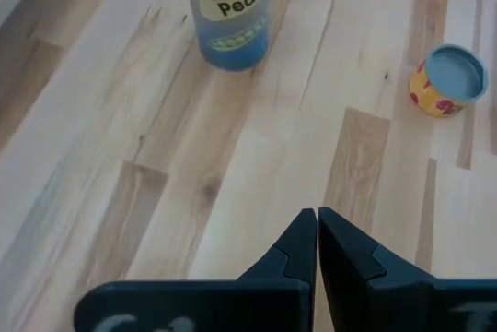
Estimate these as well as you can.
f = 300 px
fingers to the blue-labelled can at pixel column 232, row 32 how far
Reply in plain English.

The gap from the gripper tips to the blue-labelled can at pixel column 232, row 32 is around 19.3 cm.

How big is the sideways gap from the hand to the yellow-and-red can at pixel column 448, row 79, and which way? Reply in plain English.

The side-to-side move that centers the gripper on the yellow-and-red can at pixel column 448, row 79 is 14.5 cm right.

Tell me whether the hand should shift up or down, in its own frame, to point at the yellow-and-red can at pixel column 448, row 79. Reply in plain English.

In gripper coordinates, the vertical direction toward the yellow-and-red can at pixel column 448, row 79 is up.

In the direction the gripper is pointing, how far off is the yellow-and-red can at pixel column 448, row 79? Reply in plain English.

The along-axis distance from the fingertips to the yellow-and-red can at pixel column 448, row 79 works out to 20.4 cm.

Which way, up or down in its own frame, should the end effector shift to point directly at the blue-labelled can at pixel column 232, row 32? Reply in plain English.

In the end effector's frame, pointing straight at the blue-labelled can at pixel column 232, row 32 requires the gripper to move up.

